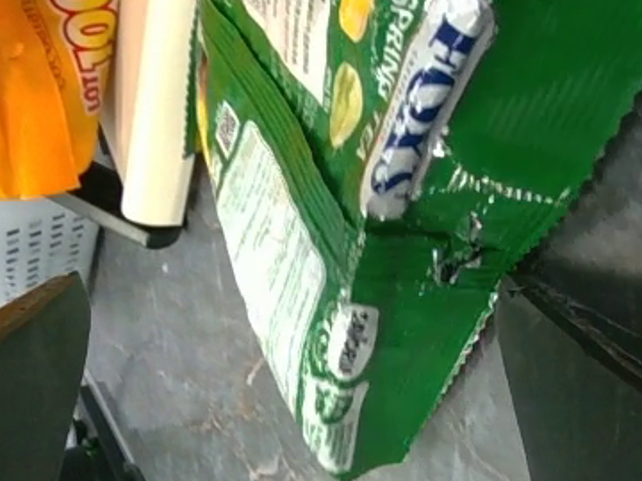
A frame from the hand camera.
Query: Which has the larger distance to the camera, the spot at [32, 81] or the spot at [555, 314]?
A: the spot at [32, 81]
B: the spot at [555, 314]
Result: A: the spot at [32, 81]
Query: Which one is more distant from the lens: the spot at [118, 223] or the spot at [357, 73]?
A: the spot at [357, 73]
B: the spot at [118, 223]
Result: B: the spot at [118, 223]
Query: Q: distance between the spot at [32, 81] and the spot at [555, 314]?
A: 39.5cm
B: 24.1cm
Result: B: 24.1cm
